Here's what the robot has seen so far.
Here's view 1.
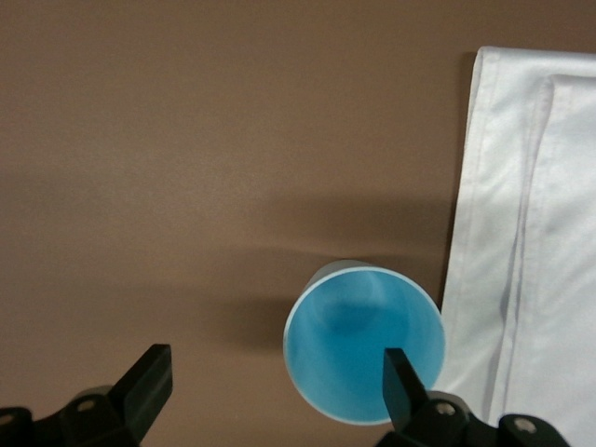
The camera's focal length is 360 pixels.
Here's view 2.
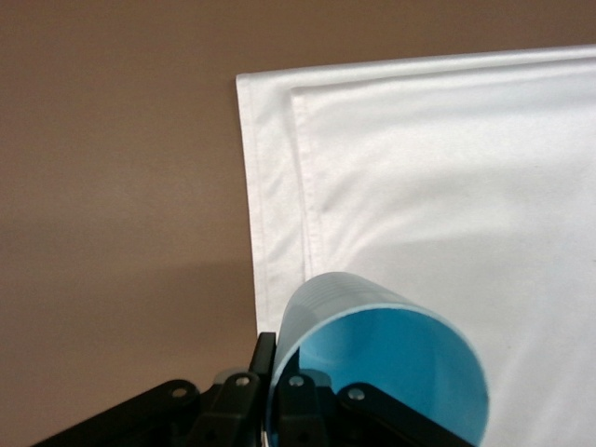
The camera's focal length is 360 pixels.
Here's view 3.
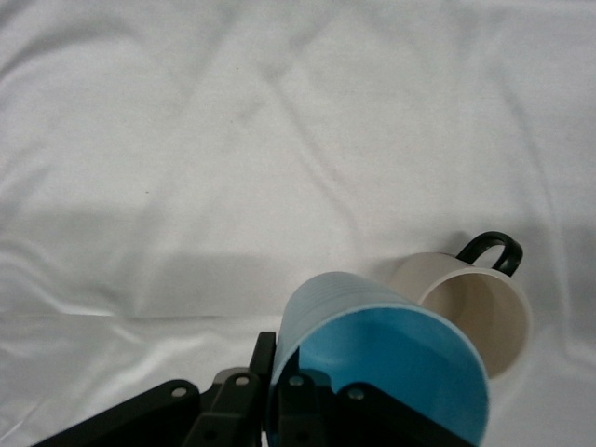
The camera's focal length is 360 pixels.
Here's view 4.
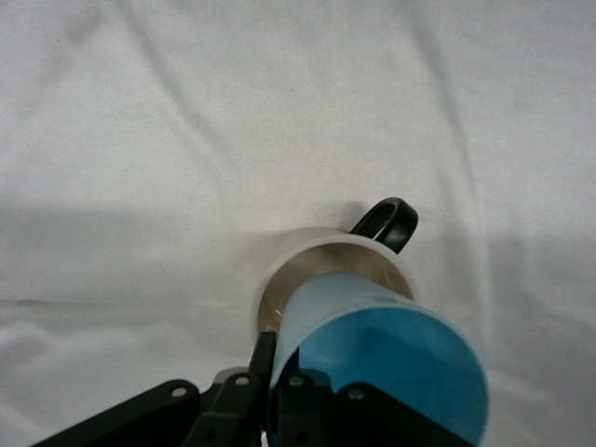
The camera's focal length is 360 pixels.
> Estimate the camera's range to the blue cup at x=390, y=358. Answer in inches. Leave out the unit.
7.1
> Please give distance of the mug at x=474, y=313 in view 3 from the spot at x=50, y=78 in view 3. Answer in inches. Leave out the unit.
17.1
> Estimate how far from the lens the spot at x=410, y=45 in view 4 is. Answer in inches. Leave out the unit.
10.5
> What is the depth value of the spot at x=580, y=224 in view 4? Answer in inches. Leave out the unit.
11.4
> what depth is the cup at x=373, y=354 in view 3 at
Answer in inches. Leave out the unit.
7.8
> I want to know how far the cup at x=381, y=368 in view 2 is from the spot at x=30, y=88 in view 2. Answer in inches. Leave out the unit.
13.6
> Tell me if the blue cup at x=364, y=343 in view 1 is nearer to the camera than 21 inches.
yes
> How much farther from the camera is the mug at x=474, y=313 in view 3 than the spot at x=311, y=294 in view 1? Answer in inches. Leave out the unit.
2.7
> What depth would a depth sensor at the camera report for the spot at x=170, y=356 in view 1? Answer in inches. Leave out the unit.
5.9
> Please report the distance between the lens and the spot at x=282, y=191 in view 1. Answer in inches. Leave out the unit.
9.6
